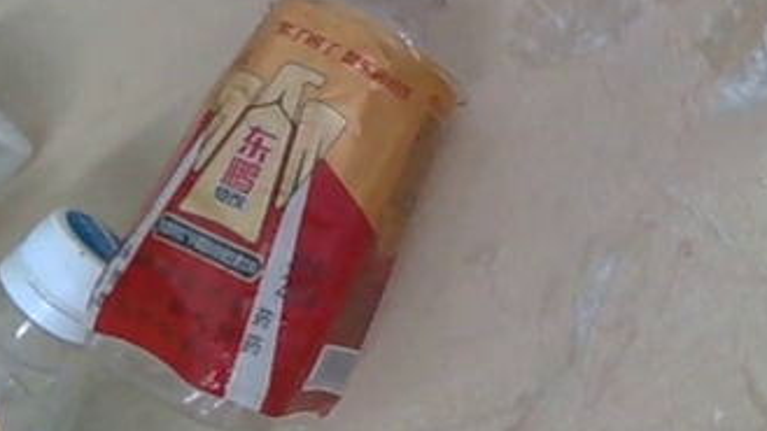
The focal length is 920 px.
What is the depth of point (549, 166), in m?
0.251
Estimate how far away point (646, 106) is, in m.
0.249
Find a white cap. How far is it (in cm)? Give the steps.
Pixel: (50, 273)
Edge pixels: (31, 321), (94, 220)
Size in the image = √((94 - 31)² + (321 - 220)²) = 119 px
True size ≈ 2.9 cm
Distance = focal length · true size / size in the image = 920 · 2.9 / 119 = 22.4 cm
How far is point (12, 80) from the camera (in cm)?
29.7
